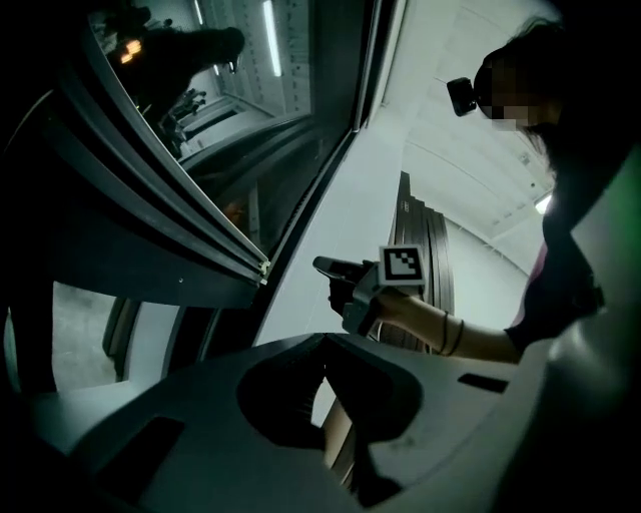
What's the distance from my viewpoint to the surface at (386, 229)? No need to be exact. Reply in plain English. The surface at (386, 229) sits about 47 cm away.
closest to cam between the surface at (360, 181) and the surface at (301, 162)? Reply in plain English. The surface at (301, 162).
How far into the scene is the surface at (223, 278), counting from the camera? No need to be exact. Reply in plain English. Around 22 cm.
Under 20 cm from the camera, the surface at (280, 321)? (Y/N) N
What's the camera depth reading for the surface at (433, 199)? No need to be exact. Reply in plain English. Roughly 175 cm from the viewpoint.
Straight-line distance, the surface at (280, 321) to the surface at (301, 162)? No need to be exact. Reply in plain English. I get 41 cm.
